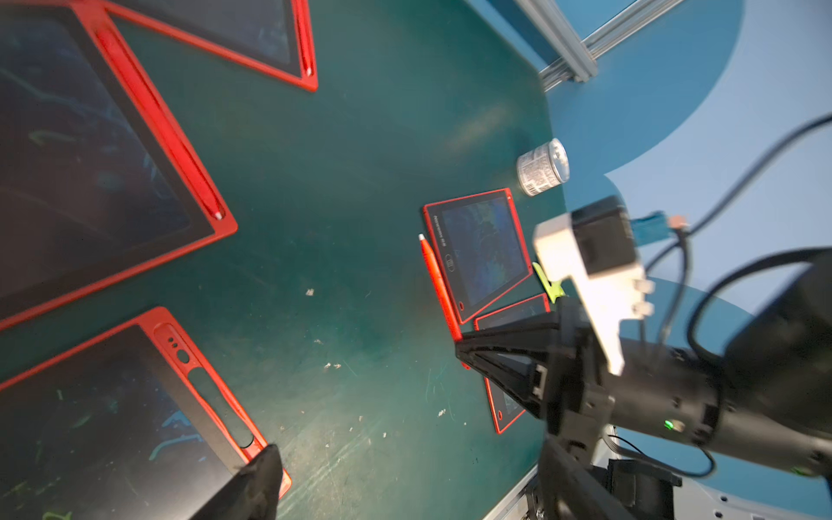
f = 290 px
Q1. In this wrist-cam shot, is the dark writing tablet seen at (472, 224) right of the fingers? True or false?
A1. True.

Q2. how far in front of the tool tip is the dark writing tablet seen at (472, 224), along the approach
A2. I'd say 32.9 cm.

